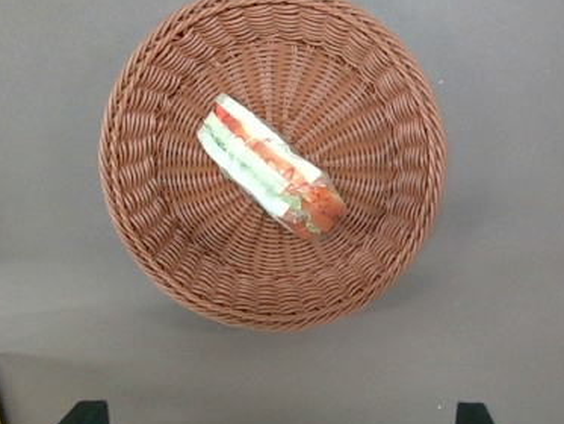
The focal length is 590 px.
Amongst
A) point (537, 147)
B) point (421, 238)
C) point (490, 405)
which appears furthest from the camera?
point (490, 405)

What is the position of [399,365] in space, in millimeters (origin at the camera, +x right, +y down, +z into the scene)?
(120, 156, 586)

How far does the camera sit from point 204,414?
607mm

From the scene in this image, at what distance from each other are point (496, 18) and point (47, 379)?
55.8 centimetres

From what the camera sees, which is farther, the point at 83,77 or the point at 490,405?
the point at 490,405

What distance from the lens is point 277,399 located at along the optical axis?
0.599 m

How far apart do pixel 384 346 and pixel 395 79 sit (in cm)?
26.2

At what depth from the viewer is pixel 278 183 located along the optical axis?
43.5cm

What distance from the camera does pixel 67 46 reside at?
54.5cm

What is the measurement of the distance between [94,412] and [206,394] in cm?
48.1

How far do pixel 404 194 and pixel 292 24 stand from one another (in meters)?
0.177

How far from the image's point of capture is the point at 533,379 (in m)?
0.581

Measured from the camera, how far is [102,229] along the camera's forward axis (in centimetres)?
57.5

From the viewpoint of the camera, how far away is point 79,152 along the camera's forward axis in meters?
0.563

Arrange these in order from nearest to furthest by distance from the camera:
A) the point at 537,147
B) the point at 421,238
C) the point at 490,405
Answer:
the point at 421,238 < the point at 537,147 < the point at 490,405

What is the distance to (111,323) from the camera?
593 mm

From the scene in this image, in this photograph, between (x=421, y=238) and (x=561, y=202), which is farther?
(x=561, y=202)

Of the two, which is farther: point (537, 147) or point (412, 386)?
point (412, 386)

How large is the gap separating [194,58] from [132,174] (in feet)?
0.377

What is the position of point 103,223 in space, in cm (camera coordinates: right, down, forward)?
(-16.9, 1.1, 57.4)

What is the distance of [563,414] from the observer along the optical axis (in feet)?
1.924

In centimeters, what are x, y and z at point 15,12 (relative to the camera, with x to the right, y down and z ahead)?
(-23.5, -17.6, 54.3)

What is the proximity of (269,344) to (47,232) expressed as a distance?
0.787ft
